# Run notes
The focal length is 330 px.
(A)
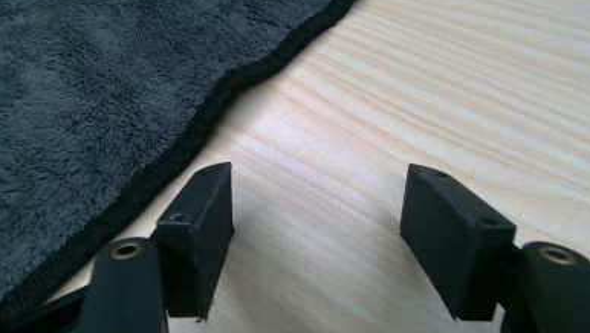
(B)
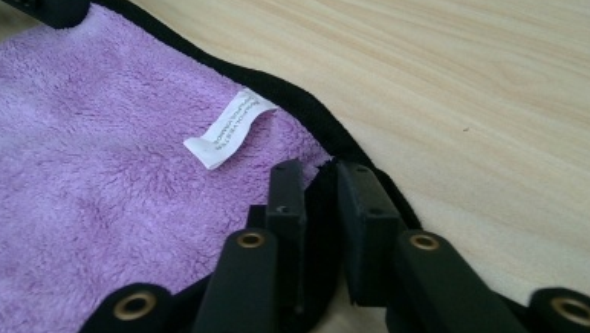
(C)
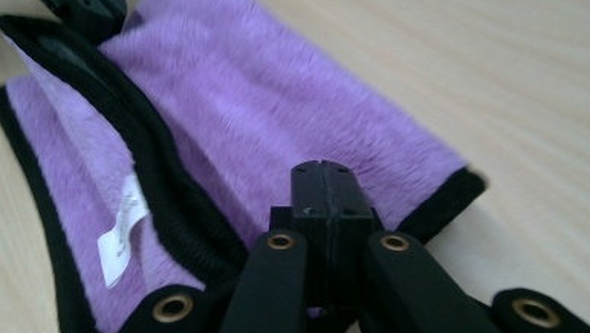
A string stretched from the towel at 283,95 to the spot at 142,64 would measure 8.0 centimetres.
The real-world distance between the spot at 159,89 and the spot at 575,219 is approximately 18.8 centimetres.
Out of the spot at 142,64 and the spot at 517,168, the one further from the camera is the spot at 142,64.
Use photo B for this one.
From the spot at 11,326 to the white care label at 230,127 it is 9.2 centimetres.
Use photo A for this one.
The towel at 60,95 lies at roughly 11.9 centimetres from the camera.
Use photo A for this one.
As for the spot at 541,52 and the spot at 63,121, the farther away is the spot at 541,52.
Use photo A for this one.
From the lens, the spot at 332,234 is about 10.7 centimetres away.
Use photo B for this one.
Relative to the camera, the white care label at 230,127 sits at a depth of 10.5 centimetres.
